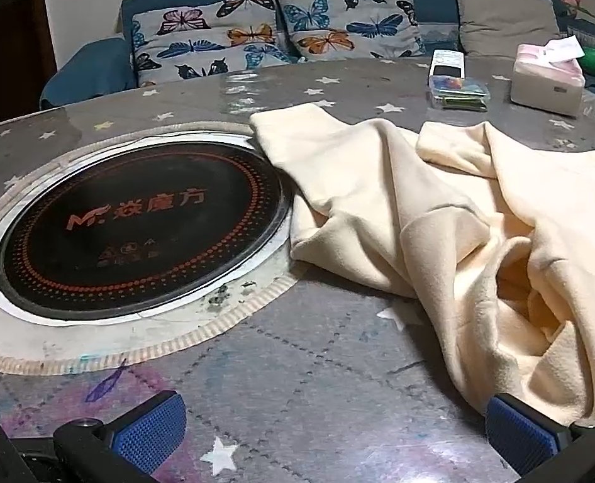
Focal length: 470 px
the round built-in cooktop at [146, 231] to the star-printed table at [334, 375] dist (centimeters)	18.4
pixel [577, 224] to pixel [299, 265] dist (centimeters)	16.3
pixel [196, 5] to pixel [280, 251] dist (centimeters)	187.6
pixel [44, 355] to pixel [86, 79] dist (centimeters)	134.4
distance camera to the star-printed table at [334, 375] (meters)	0.207
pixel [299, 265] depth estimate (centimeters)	27.4
